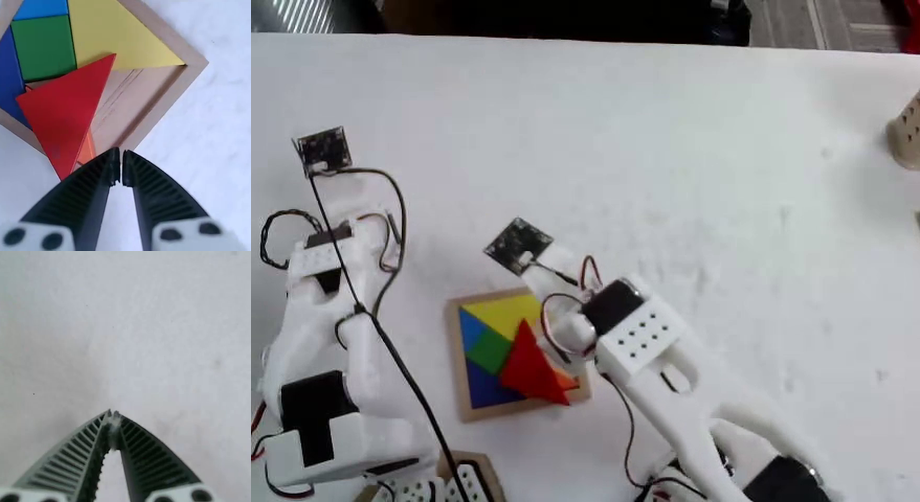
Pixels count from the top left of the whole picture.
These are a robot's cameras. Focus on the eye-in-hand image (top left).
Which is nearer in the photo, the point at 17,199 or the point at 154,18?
the point at 154,18

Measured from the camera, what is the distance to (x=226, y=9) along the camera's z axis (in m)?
0.151

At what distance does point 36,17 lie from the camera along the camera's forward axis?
144 millimetres

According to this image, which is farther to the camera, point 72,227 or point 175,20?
point 175,20

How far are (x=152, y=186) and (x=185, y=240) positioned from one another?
31mm

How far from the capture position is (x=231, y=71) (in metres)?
0.161

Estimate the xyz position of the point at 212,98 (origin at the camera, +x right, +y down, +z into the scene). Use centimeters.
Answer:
(6.2, -1.9, 16.6)

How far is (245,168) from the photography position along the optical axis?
17.9 centimetres

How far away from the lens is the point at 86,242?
0.085 m

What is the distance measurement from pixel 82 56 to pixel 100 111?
39 millimetres

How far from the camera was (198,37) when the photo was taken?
0.155 metres

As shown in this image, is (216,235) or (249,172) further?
(249,172)

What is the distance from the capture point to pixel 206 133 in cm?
17.2

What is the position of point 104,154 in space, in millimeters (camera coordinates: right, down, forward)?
(-11, 15, 123)

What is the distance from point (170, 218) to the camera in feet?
0.271

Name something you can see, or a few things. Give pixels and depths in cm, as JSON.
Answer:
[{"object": "tray", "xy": [179, 78], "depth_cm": 15.6}, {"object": "red triangle", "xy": [67, 111], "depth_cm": 14.5}]

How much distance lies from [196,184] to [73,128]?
0.104 metres

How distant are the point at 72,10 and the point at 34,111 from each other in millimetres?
65
